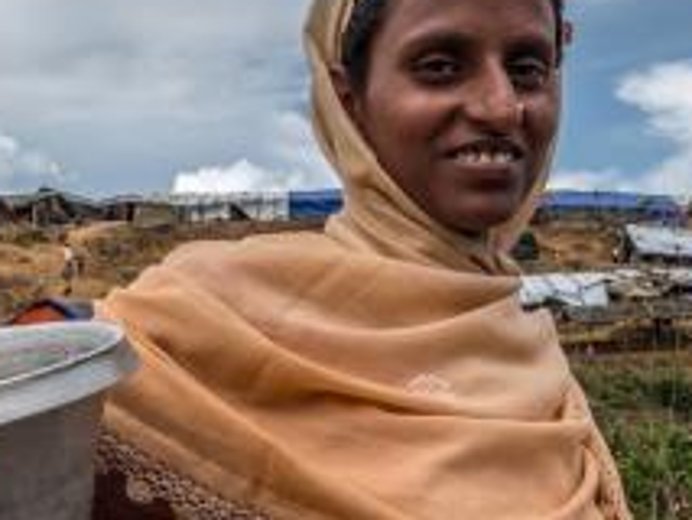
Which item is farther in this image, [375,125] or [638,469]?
[638,469]

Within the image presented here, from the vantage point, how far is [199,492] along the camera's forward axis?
3.72 ft

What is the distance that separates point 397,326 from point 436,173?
243mm

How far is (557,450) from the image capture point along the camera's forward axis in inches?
56.6

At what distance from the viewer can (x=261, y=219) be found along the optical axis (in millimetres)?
46035

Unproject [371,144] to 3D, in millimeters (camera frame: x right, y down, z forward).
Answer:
(41, -189, 1566)

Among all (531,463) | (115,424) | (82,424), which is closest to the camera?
(82,424)

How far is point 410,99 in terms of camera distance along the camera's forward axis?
1.43 metres

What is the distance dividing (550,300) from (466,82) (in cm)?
2614

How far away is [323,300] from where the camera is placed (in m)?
1.36

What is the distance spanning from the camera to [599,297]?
2743 cm

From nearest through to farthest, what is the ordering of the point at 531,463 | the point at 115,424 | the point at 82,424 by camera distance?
the point at 82,424
the point at 115,424
the point at 531,463

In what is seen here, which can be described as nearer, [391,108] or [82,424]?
[82,424]

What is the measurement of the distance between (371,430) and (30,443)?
1.67 ft

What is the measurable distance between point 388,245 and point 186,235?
37450 mm

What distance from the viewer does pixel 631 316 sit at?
83.8ft

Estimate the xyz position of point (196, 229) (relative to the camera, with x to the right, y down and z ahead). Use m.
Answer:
(-6.55, -1.31, 40.74)

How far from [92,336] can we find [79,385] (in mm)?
153

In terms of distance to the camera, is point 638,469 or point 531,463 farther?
point 638,469

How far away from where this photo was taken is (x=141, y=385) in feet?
3.77

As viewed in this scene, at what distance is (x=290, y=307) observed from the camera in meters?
1.32

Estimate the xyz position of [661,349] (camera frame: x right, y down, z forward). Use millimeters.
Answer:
(8543, 2458, 25559)

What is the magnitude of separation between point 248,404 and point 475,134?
53cm
